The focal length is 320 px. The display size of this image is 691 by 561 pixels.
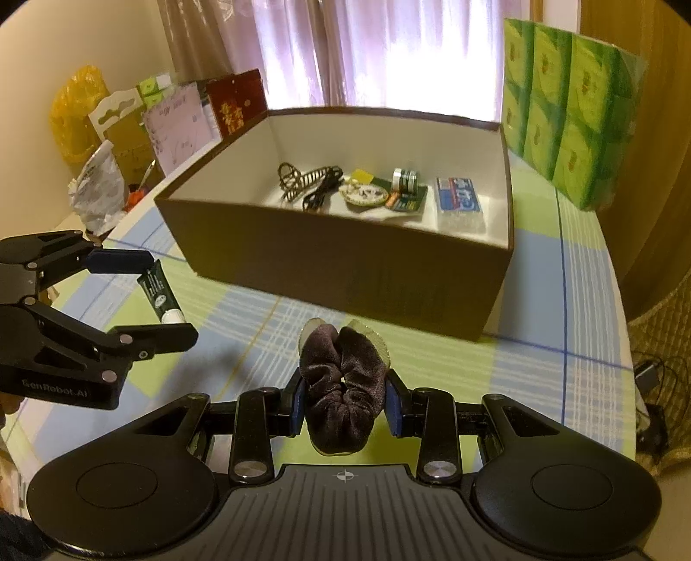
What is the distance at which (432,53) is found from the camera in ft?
3.293

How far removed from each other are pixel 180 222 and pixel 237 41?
59.82 inches

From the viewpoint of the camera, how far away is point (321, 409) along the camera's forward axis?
10.8cm

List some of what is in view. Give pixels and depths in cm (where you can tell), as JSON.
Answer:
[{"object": "tube", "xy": [160, 294]}, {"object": "dark purple velvet scrunchie", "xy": [343, 389], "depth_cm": 11.3}]

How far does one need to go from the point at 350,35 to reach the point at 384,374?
1.450m

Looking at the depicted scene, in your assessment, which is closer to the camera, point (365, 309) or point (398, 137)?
point (365, 309)

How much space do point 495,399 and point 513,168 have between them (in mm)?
505

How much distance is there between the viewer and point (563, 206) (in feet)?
1.256

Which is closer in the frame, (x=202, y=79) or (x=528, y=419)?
(x=528, y=419)

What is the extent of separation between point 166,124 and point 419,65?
1.057 metres

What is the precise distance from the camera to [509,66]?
0.392m

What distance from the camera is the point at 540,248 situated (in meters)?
0.336

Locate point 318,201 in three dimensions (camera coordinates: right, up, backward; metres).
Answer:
(-0.032, 0.125, -0.414)

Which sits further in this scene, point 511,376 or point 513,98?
point 513,98

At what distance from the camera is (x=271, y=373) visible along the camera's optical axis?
10.98 inches

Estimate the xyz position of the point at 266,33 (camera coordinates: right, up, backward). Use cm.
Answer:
(-35.5, 121.9, -109.3)

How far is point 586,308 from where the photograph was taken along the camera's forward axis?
0.902 feet

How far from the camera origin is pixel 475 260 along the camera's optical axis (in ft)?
0.667
